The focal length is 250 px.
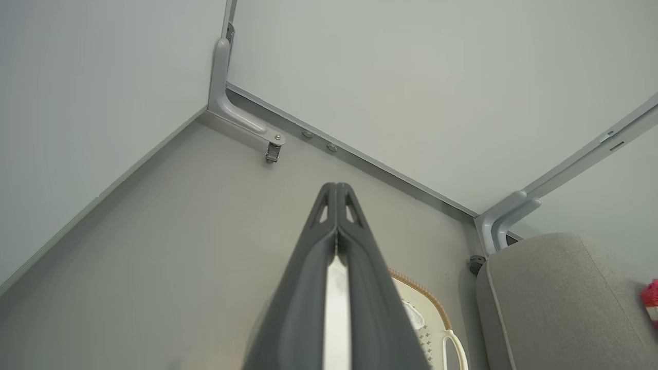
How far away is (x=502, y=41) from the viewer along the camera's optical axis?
0.543 meters

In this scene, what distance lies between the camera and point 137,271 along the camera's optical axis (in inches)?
17.02

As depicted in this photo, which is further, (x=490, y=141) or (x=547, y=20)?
(x=490, y=141)

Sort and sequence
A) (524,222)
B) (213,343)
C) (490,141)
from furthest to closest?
(524,222) > (490,141) > (213,343)

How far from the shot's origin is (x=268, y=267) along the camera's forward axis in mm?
541

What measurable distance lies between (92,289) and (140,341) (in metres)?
0.119

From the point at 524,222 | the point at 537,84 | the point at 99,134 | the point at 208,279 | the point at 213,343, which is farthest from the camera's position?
the point at 524,222

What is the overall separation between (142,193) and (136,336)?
285 mm

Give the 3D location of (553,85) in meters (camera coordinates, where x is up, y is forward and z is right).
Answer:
(0.266, 0.576, 0.540)

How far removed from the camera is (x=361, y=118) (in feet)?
2.441

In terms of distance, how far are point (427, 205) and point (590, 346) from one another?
1.955ft

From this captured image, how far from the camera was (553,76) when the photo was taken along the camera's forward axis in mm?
565

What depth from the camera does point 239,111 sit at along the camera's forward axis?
0.667 meters

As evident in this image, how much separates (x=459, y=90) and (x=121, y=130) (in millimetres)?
727

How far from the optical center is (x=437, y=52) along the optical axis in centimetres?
58.5

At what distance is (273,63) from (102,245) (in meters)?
0.582

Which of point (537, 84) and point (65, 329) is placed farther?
point (537, 84)

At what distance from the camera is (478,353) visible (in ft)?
2.056

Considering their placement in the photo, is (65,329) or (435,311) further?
(435,311)

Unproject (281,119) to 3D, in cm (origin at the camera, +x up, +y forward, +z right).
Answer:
(27.1, 89.2, -17.4)

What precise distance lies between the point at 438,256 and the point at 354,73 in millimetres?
606

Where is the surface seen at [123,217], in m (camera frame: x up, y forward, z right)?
(-0.045, 0.475, -0.408)

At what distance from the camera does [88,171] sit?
34.5cm
